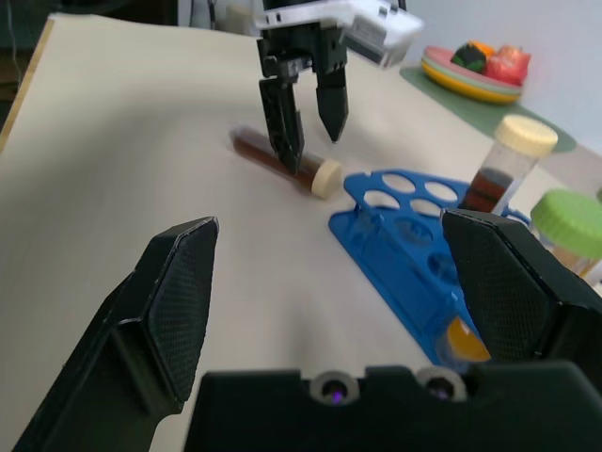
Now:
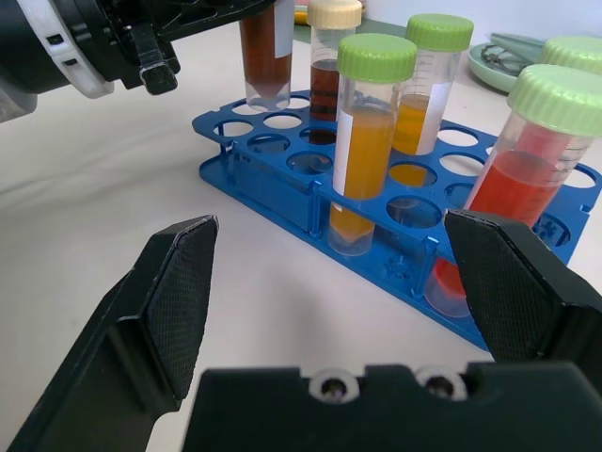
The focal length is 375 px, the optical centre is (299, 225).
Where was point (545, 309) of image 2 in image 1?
on the gripper
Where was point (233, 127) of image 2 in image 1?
[375, 194]
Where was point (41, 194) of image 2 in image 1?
[191, 191]
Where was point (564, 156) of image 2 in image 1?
out of view
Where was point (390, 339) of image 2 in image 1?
out of view
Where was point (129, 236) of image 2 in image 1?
[255, 264]
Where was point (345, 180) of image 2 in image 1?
hidden
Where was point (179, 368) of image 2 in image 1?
on the gripper
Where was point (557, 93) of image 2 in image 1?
out of view
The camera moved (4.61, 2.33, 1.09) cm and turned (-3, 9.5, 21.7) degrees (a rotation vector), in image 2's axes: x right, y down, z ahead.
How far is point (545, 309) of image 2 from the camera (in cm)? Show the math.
In image 1: it moves with the camera, so can't triangulate
Estimated depth ≈ 6.3 cm
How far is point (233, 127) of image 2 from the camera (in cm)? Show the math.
In image 1: (375, 194)
Lens distortion: small
With the camera's turn undone = (375, 194) rotated by (3, -9.5, -21.7) degrees = (293, 161)
Parallax in x = 293 - 233 = 60 px
Pixels from centre = 293 - 299 = -6 px
Depth = (focal length × move right - pixels from centre × move ahead) / parallax = (375 × 4.61 - (-6) × 1.09) / 60 = (1728.75 - (-6.54)) / 60 = 1735.29 / 60 = 28.9 cm
